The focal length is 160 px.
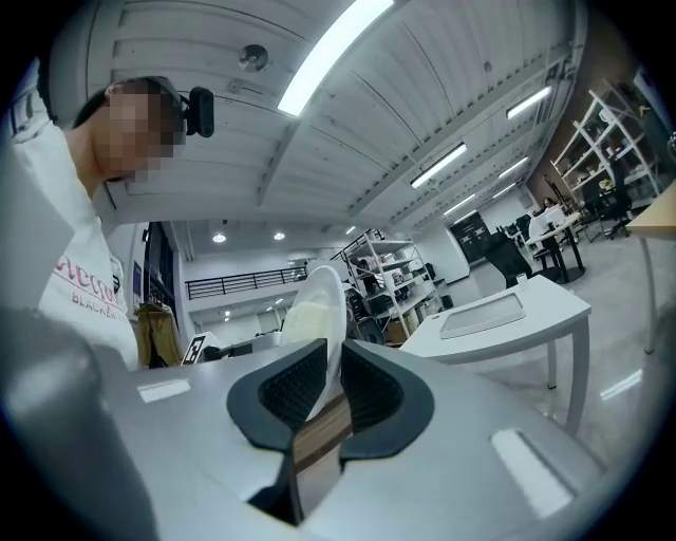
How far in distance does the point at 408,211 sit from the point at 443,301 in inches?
83.83

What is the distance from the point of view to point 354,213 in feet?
8.68

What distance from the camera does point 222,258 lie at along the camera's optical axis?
209.53 inches

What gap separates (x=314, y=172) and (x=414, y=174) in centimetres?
172.8

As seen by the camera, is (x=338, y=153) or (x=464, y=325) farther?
(x=338, y=153)

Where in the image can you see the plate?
(318, 308)

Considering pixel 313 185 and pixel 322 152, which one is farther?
pixel 313 185

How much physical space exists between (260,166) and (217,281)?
5.37 m

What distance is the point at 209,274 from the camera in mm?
4878

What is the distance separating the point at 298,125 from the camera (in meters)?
0.96

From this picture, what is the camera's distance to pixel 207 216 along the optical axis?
137.1 cm

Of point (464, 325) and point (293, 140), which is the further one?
point (293, 140)

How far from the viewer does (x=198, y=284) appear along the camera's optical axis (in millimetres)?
4508

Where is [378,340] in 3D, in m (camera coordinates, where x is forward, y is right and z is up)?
(1.582, 0.432, -0.805)

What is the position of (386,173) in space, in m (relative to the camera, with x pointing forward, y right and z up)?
(2.094, 0.699, 1.344)

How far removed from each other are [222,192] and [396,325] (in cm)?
252.2

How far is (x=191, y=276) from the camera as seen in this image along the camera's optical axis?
4499mm

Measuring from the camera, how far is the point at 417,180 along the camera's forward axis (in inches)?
77.07
